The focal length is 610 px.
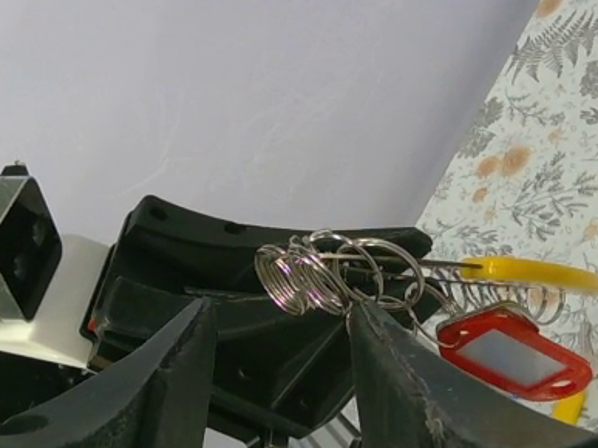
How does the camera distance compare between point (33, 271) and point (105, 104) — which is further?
point (105, 104)

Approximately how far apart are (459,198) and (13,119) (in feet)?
1.725

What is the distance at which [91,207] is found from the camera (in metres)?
0.712

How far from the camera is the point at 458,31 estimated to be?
33.23 inches

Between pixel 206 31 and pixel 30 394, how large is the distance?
55.4cm

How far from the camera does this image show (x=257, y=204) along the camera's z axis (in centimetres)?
78.6

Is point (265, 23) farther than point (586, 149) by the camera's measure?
Yes

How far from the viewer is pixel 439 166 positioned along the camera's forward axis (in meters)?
0.873

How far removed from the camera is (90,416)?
0.078 meters

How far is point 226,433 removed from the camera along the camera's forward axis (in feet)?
0.806

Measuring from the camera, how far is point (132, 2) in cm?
68.5

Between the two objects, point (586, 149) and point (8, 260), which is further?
point (586, 149)

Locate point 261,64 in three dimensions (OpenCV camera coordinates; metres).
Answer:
(-0.046, -0.198, 0.753)

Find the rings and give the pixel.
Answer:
(328,271)

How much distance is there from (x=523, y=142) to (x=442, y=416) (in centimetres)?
67.2

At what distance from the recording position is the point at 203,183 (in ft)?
2.475

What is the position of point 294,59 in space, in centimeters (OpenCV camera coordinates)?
(-0.6, -20.7, 76.7)

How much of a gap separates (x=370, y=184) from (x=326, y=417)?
0.615 m

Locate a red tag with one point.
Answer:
(506, 356)
